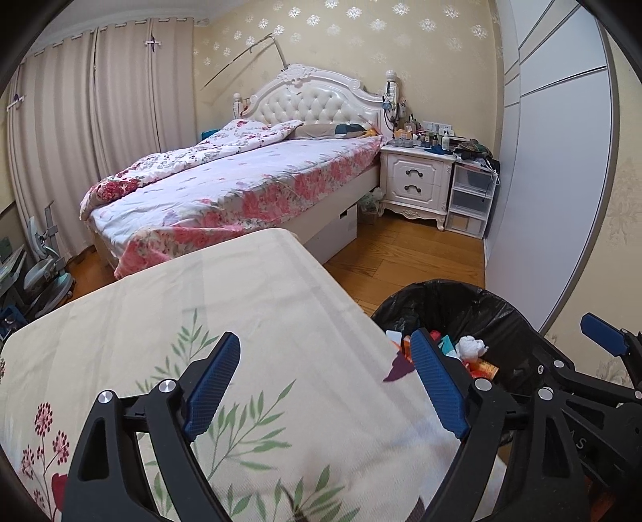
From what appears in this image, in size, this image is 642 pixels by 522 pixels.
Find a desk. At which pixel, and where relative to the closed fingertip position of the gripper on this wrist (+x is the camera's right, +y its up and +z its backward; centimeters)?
(241,321), offset (-8.6, -1.9, -11.2)

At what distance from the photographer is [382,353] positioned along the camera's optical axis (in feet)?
0.67

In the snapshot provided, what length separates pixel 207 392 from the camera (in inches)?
2.87

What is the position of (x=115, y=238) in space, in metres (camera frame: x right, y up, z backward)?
(-0.650, 0.098, -0.557)

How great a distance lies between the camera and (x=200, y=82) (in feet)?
7.12

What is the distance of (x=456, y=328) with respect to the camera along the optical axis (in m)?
0.37

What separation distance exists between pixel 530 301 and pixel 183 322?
0.78 metres

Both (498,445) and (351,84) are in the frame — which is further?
(351,84)

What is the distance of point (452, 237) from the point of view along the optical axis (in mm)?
1611

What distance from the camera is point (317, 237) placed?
1.25 metres

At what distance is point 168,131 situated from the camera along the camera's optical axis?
216.1 cm

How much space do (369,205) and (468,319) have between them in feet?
4.39

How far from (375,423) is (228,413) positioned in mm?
113

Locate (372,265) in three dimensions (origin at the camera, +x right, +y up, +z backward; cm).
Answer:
(27.5, 2.6, -138.1)

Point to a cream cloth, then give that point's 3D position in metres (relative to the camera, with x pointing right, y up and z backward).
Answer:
(133,349), at (-0.217, -0.091, -0.206)

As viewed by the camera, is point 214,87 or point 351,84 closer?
point 351,84

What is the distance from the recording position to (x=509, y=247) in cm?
85.0

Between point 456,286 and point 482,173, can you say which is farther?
point 482,173

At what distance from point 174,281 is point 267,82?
2724 mm
